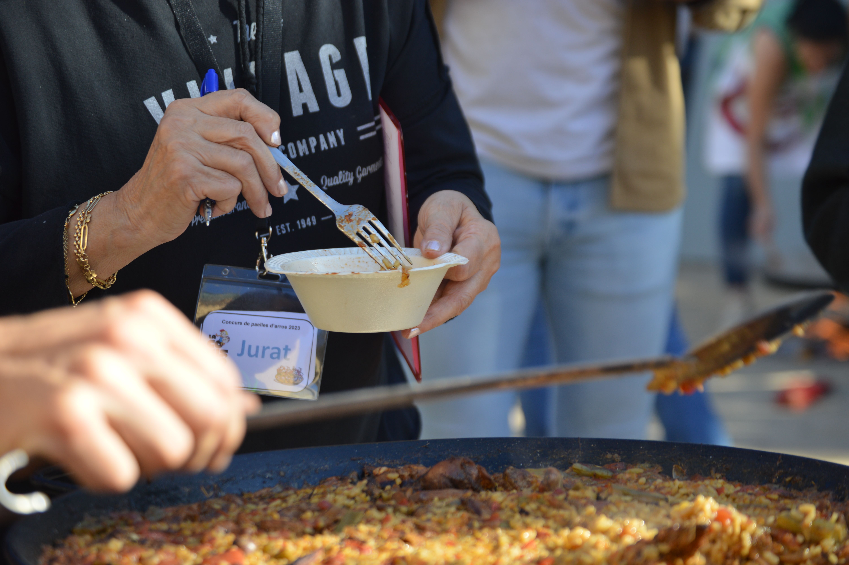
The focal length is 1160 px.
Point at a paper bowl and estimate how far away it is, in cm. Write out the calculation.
Location: (362, 288)
Opposite edges: (267, 268), (435, 291)
Apparent span = √((435 − 267)² + (291 − 268)²) = 170 px
True span ≈ 13.0 cm
Depth = focal length × true span ÷ apparent span = 1160 × 13.0 ÷ 170 = 88.7 cm
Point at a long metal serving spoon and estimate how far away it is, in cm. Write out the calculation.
Location: (545, 376)
Opposite edges: (248, 423), (829, 300)
Apparent span = √((829 − 248)² + (423 − 300)²) = 594 px
True span ≈ 38.7 cm
Depth = focal length × true span ÷ apparent span = 1160 × 38.7 ÷ 594 = 75.6 cm
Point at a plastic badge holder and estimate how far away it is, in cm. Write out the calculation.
Location: (262, 330)
Opposite edges: (204, 265), (317, 398)
Apparent span = √((317 − 204)² + (398 − 265)²) = 175 px
True span ≈ 14.8 cm
Depth = focal length × true span ÷ apparent span = 1160 × 14.8 ÷ 175 = 98.1 cm
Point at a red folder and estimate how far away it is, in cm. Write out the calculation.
Location: (399, 213)
Opposite edges: (381, 98), (419, 381)
Apparent span = √((419 − 381)² + (381 − 98)²) = 286 px
True span ≈ 25.5 cm
Depth = focal length × true span ÷ apparent span = 1160 × 25.5 ÷ 286 = 103.4 cm
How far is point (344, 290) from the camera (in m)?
0.868
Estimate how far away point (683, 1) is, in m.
1.345
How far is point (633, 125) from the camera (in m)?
1.375
